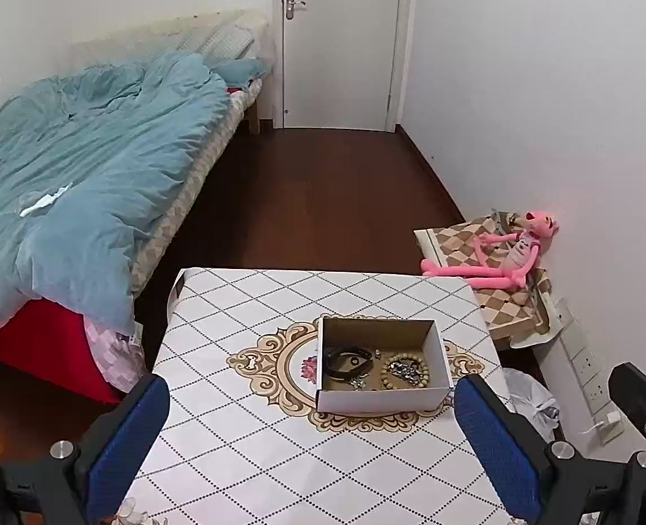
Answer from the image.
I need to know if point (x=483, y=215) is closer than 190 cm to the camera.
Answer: Yes.
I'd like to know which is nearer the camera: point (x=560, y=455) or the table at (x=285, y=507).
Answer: point (x=560, y=455)
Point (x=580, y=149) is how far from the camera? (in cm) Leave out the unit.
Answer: 73.3
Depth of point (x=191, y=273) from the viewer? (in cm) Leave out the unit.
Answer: 65.6
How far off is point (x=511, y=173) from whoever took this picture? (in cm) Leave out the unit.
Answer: 111.2
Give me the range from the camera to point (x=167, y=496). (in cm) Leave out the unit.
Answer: 33.7
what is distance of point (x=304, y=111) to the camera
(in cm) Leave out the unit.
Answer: 243.4
